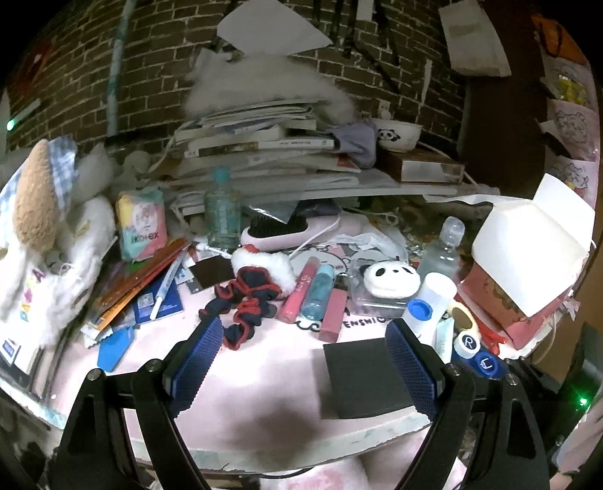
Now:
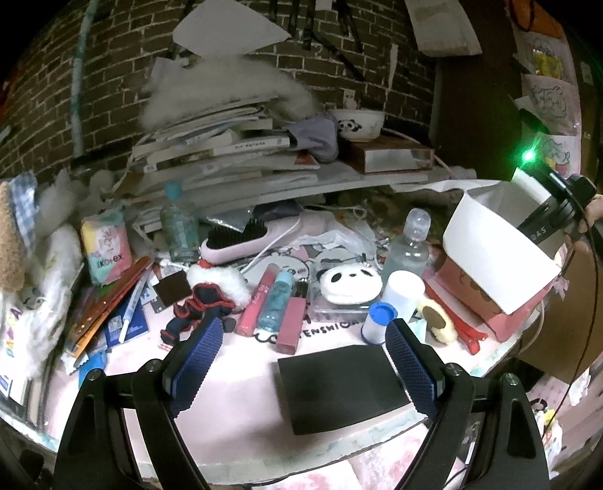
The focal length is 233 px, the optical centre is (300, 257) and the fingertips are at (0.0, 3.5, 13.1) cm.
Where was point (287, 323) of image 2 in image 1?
[330, 312]
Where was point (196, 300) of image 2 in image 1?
[241, 283]
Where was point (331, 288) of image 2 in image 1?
[375, 281]
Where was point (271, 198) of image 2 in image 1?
[314, 195]
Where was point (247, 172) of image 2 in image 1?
[291, 168]
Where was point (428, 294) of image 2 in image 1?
[456, 298]
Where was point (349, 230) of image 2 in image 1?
[383, 234]
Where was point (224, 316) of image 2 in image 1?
[267, 301]
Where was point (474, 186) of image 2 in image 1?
[501, 201]
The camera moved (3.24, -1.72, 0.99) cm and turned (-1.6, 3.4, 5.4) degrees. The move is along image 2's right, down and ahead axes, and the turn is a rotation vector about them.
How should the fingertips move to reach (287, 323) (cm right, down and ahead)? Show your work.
Match in image 1: (330, 312)
Lens distortion: small
Without the rotation = (330, 312) rotated by (1.6, -3.4, -5.4) degrees = (321, 302)
Parallax in x = 321 − 287 = 34 px
Pixels from centre = 321 − 300 = 21 px
Depth = (focal length × move right − pixels from centre × move ahead) / parallax = (233 × 3.24 − 21 × 0.99) / 34 = (754.92 − 20.79) / 34 = 734.13 / 34 = 21.6 cm
Right of the camera ≈ -1.3 cm
Down from the camera ≈ 6.3 cm
From the fingertips = (right, down, depth) − fingertips = (-1.3, 6.3, 21.6) − (0.0, 3.5, 13.1) = (-1.3, 2.8, 8.5) cm
Between the fingers? no
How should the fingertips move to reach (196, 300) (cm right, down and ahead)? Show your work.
Match in image 1: (241, 283)
Lens distortion: too large to triangulate
Depth by eye ≈ 20.3 cm
Right of the camera ≈ -10.0 cm
Down from the camera ≈ 4.2 cm
From the fingertips = (right, down, depth) − fingertips = (-10.0, 4.2, 20.3) − (0.0, 3.5, 13.1) = (-10.0, 0.7, 7.2) cm
Between the fingers? no
